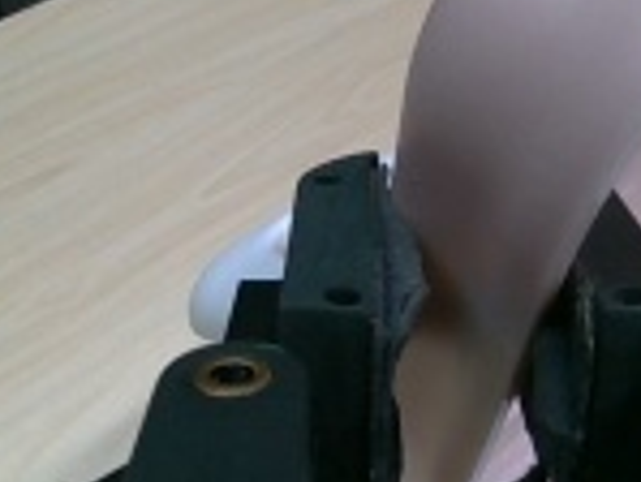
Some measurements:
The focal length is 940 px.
What's the camera depth reading for point column 436, row 367? Round it.
10 centimetres
What's the camera depth reading for point column 350, row 466? Round it.
8 centimetres
What's the camera depth reading for point column 496, row 200? Round it.
8 centimetres
What's the camera depth reading for point column 342, row 449? Round it.
8 centimetres
What's the camera depth reading for point column 561, row 53? Round it.
7 centimetres
What's the camera depth reading for point column 380, row 389? Round it.
8 centimetres
Q: distance between point column 436, row 367 and point column 496, row 200? Round it.
2 centimetres
